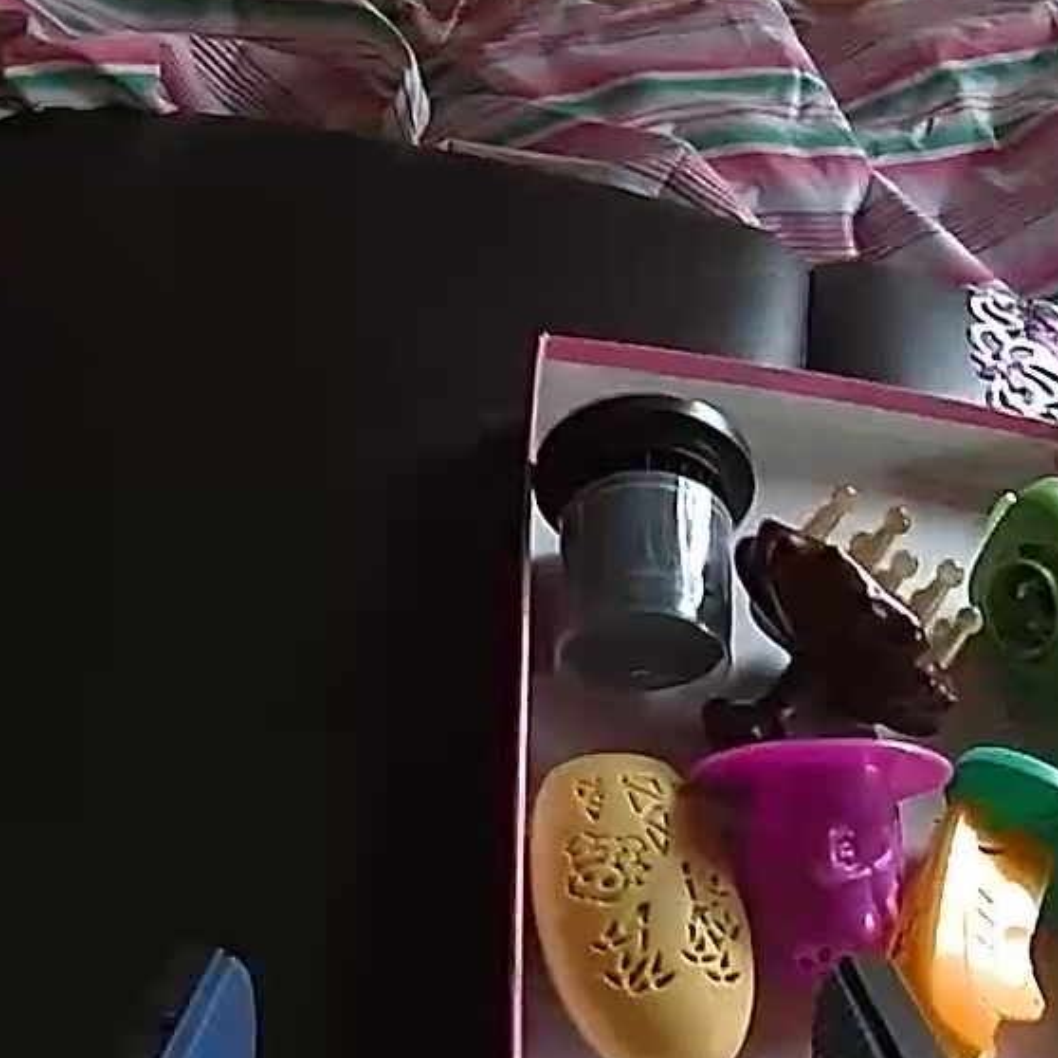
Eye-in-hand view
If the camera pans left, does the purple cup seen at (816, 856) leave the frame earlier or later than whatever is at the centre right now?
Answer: Earlier
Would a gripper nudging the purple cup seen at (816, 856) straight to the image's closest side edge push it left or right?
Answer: Right
